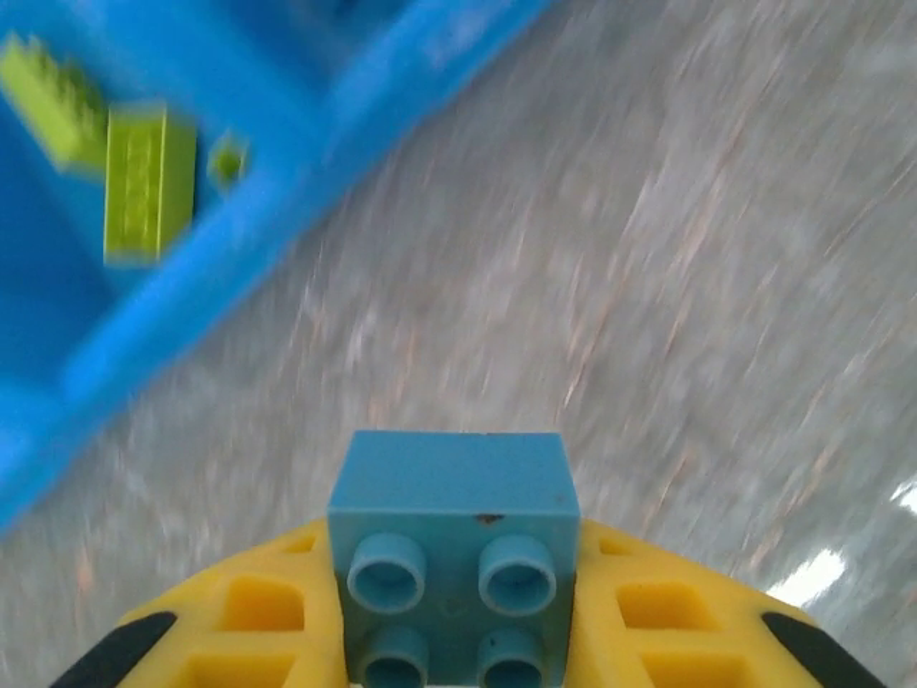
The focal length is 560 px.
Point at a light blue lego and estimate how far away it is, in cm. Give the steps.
Position in the image: (453, 529)
Opposite edges: (334, 559), (576, 559)
Apparent size = 576 - 334 = 242 px
Actual size: about 3.1 cm
Depth = focal length * actual size / apparent size = 560 * 3.1 / 242 = 7.2 cm
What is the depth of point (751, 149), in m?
0.199
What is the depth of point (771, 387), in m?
0.198
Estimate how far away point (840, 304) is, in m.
0.192
